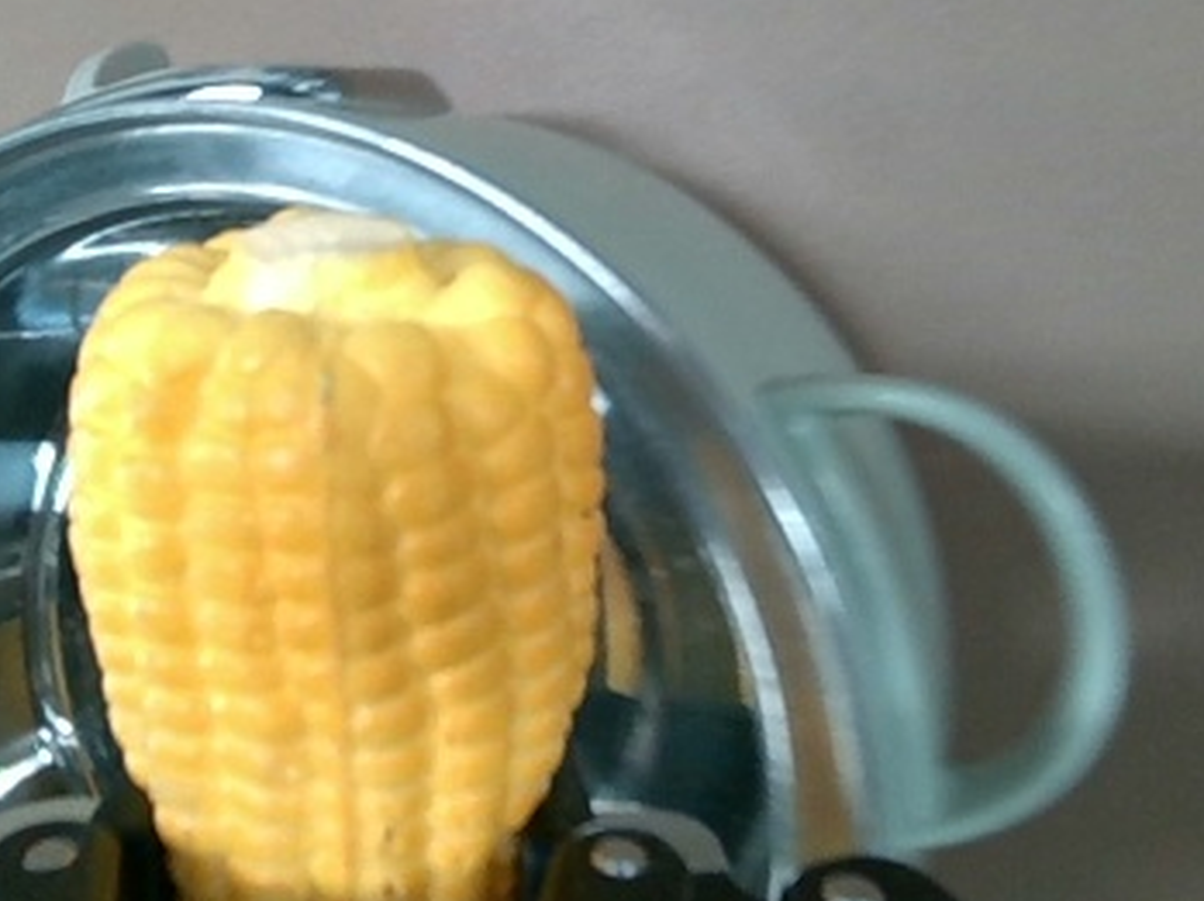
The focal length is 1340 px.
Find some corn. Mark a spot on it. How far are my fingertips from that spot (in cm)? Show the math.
Where the fingertips would meet: at (373, 754), depth ≈ 16.4 cm
Corn: at (339, 578), depth ≈ 10.8 cm
Ahead = object depth - fingertip depth = 10.8 - 16.4 = -5.6 cm
Right of the fingertips ≈ 0.1 cm
Down from the fingertips ≈ -3.5 cm
Straight-line distance = sqrt(ahead^2 + right^2 + down^2) = sqrt((-5.6)^2 + 0.1^2 + (-3.5)^2) = 6.6 cm
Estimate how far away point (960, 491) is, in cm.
30.8
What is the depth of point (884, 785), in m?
0.192
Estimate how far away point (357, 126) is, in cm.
20.2
